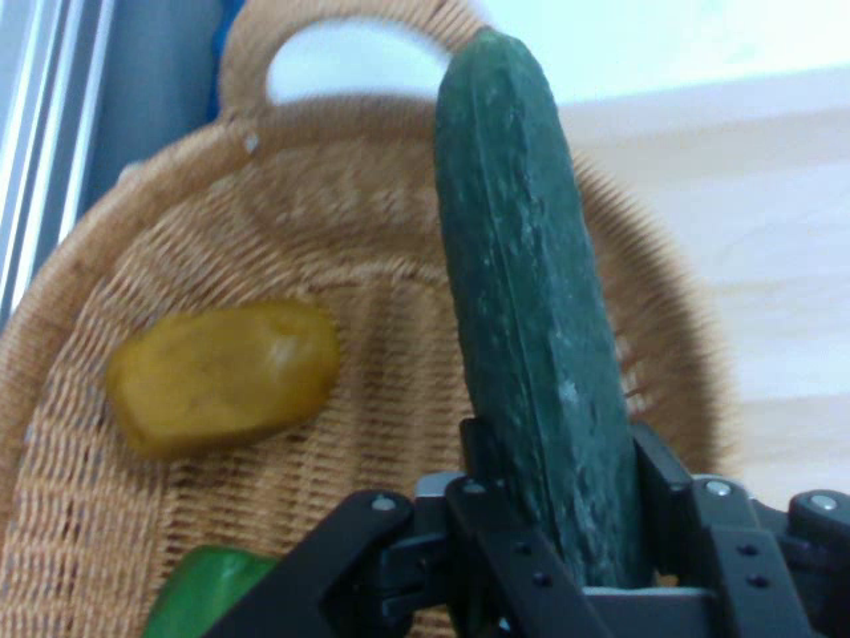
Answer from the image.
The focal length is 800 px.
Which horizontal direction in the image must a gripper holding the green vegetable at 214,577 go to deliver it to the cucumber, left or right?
right
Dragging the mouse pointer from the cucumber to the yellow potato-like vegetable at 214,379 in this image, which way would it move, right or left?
left
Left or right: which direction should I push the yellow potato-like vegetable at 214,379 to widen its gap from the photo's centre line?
left
